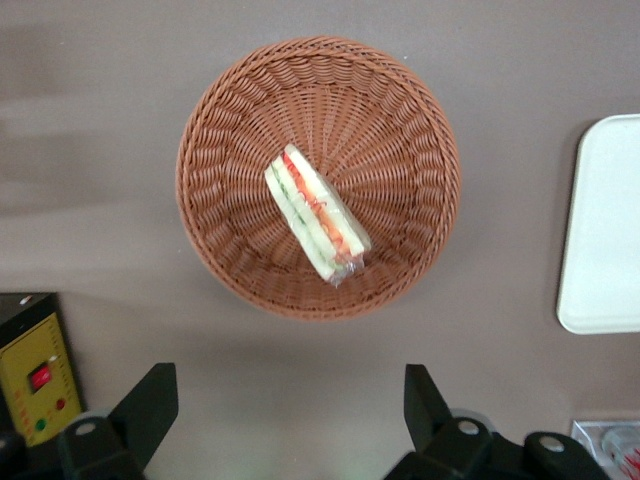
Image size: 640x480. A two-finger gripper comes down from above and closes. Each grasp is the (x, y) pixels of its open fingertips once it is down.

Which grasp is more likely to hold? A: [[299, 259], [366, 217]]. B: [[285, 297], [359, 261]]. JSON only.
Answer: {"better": "A", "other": "finger_hits_object"}

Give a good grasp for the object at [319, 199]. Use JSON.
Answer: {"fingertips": [[297, 249], [352, 207]]}

